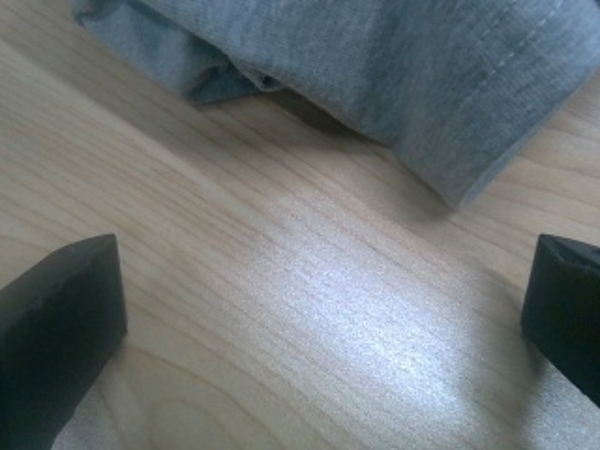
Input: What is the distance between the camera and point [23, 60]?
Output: 13.2 centimeters.
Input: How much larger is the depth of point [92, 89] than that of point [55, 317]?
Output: 6.4 centimeters.
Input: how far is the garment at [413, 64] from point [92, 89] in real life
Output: 9.8 centimeters.
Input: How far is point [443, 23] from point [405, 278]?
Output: 5.8 centimeters.
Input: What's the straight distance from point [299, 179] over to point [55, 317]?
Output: 7.0 centimeters.
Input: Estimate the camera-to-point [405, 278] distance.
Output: 10.2 centimeters.
